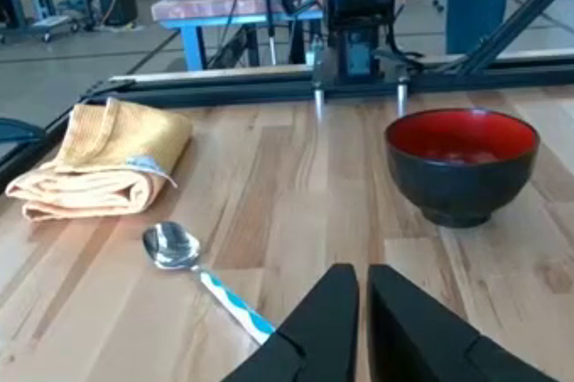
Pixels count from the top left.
The breadth of the glossy red bowl is about 10 centimeters.
Between the spoon at <171, 245> and the glossy red bowl at <460, 149>, the distance is 25 centimeters.
The spoon sits 41 centimeters from the camera.
